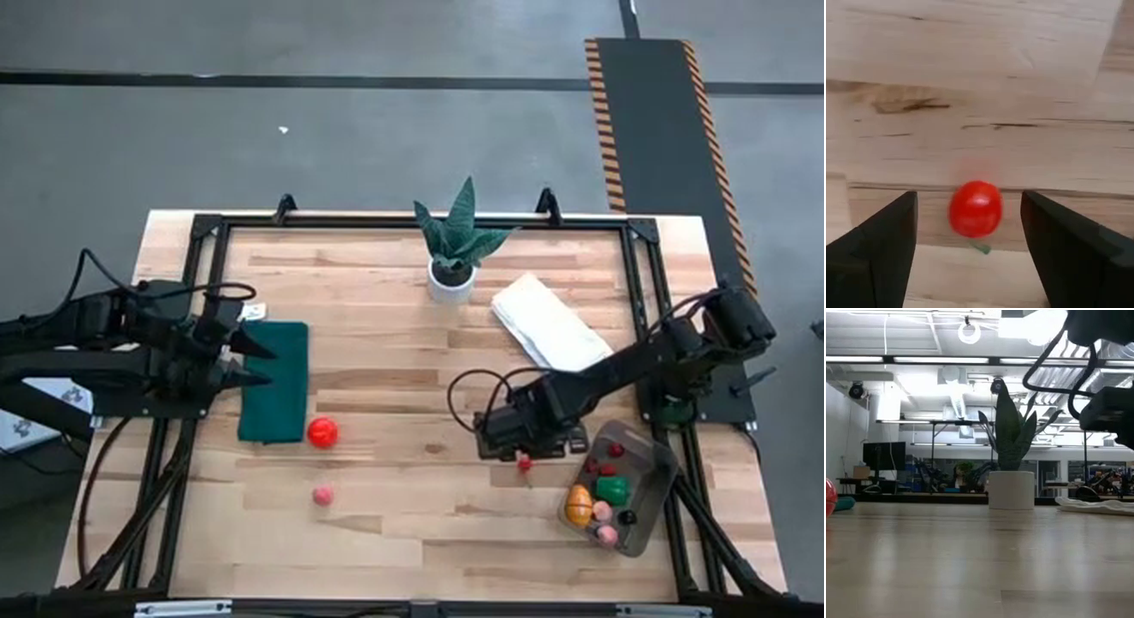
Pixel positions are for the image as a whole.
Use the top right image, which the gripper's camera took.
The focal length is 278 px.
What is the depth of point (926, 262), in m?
0.157
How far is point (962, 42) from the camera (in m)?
0.096
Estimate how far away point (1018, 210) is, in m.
0.137
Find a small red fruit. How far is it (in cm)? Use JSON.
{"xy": [975, 208], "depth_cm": 11.9}
